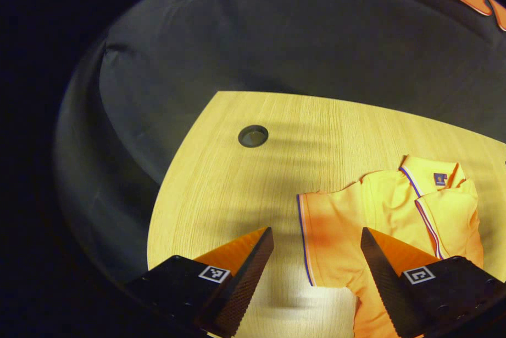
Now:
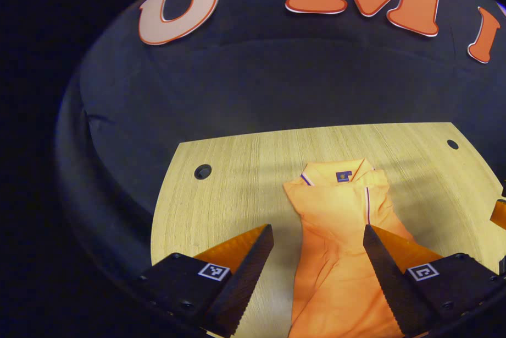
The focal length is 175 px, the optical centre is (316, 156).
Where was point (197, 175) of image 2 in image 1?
[242, 140]
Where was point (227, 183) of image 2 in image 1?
[291, 158]
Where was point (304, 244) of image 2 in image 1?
hidden
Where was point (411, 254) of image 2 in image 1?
on the gripper
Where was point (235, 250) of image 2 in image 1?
on the gripper
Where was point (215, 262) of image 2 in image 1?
on the gripper
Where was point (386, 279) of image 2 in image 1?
on the gripper
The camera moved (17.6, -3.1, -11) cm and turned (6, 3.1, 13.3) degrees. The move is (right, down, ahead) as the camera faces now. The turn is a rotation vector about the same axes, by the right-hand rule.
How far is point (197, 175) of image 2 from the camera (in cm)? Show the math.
Match in image 1: (242, 140)
Lens distortion: too large to triangulate
Depth by eye ~ 42.0 cm
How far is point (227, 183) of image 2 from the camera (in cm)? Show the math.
Match in image 1: (291, 158)
Lens distortion: too large to triangulate
Depth by eye ~ 40.9 cm
